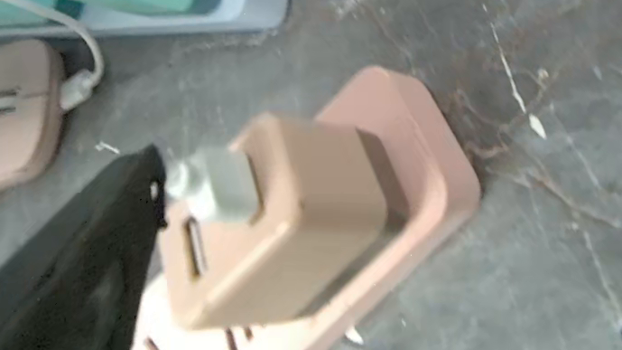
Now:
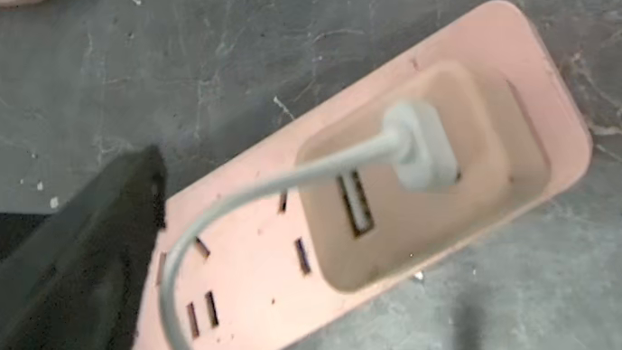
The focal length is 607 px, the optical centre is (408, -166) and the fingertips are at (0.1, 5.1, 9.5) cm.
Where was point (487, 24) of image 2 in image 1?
[360, 85]
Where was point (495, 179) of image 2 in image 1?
[286, 203]
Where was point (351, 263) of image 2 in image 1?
[192, 304]
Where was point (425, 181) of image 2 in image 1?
[212, 210]
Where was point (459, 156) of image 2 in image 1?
[260, 190]
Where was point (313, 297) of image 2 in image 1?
out of view
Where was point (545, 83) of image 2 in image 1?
[401, 123]
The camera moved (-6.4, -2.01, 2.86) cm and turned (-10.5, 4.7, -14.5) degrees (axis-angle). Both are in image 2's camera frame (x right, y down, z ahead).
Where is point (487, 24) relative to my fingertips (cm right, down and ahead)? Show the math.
In image 1: (360, 85)
Lens distortion: small
Without the rotation = (360, 85) rotated by (10.5, -4.7, 14.5) degrees = (268, -59)
Parallax in x = 268 - 487 = -219 px
Pixels from centre = 268 - 408 = -140 px
Depth = (focal length * move right - pixels from centre * move ahead) / parallax = (607 * (-6.4) - (-140) * 2.86) / (-219) = (-3884.8 - (-400.4)) / (-219) = -3484.4 / (-219) = 15.9 cm
Right of the camera: about 2.1 cm
Down from the camera: about 4.6 cm
From the fingertips = (right, down, depth) - fingertips = (2.1, 4.6, 15.9) - (0.1, 5.1, 9.5) = (2.0, -0.5, 6.4) cm
Between the fingers? no
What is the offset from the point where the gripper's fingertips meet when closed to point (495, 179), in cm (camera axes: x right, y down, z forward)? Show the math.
In image 1: (286, 203)
Lens distortion: small
Without the rotation = (286, 203) rotated by (10.5, -4.7, 14.5) degrees = (175, 28)
Parallax in x = 175 - 495 = -320 px
Pixels from centre = 175 - 408 = -233 px
Depth = (focal length * move right - pixels from centre * move ahead) / parallax = (607 * (-6.4) - (-233) * 2.86) / (-320) = (-3884.8 - (-666.38)) / (-320) = -3218.42 / (-320) = 10.1 cm
Right of the camera: about 1.4 cm
Down from the camera: about 5.4 cm
From the fingertips = (right, down, depth) - fingertips = (1.4, 5.4, 10.1) - (0.1, 5.1, 9.5) = (1.3, 0.3, 0.6) cm
Between the fingers? yes
